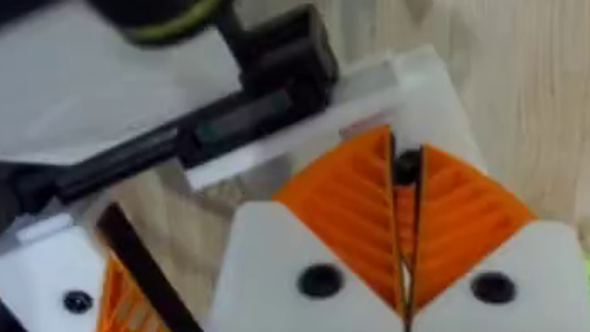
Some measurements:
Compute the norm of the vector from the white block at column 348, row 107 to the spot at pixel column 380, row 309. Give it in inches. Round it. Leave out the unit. 3
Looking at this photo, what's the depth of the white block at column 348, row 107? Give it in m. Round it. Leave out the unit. 0.18
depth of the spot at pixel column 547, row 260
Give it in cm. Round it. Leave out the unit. 14
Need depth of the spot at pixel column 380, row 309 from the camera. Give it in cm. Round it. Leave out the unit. 13
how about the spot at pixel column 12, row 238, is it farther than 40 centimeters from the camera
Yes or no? No
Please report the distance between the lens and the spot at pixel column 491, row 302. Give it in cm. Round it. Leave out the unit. 14
